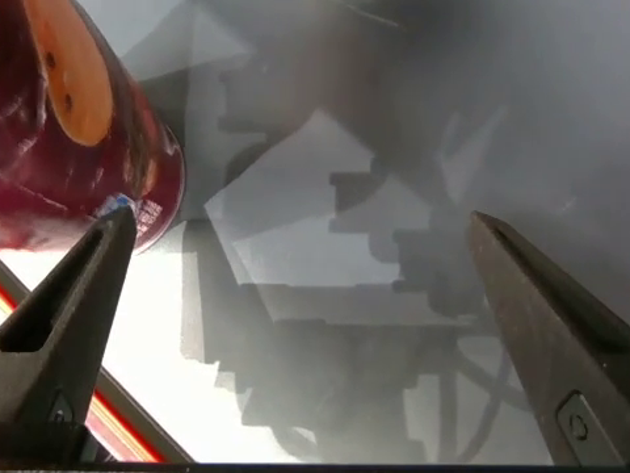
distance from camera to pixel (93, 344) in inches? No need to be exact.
about 3 in
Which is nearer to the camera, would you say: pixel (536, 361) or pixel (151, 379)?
pixel (536, 361)
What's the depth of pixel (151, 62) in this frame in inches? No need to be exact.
about 7 in
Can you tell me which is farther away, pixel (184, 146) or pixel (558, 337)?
pixel (184, 146)
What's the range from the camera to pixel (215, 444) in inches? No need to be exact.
about 6 in
